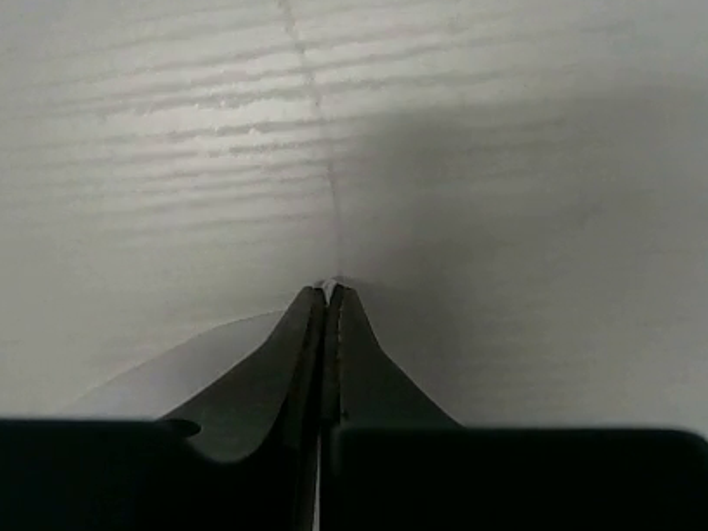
**Need depth of point (554, 278) from the camera. Reply in plain English.**
15.0 cm from the camera.

**At what distance from the camera does point (28, 382) appear? Reply in plain English.**
The depth is 15.9 cm.

**Estimate the true distance between point (554, 278) and point (21, 177). Reply in plain English.**
They're about 12.1 cm apart.

**How far is point (519, 150) to point (264, 316)? Reply in plain English.**
approx 6.7 cm

